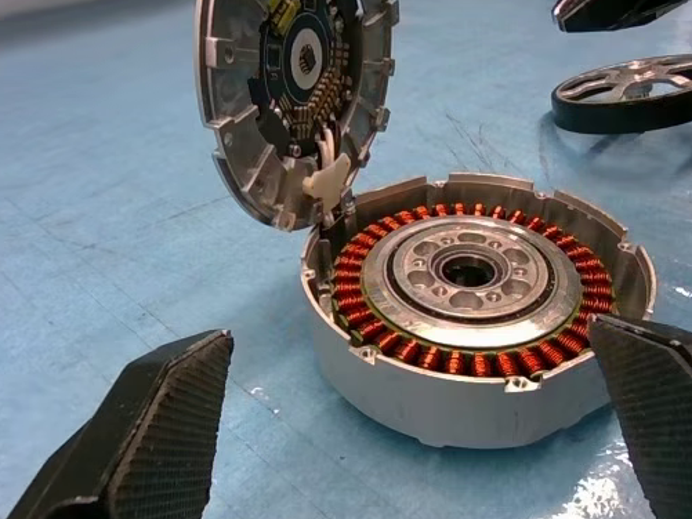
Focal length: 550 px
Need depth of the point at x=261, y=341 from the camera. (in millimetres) 164 mm
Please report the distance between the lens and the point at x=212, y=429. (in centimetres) 9.3 cm
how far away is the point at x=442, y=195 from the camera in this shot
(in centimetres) 18.2 cm
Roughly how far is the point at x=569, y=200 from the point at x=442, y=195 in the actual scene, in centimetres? 4.0 cm
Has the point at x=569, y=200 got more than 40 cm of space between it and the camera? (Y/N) N
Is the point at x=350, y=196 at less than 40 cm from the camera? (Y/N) Y
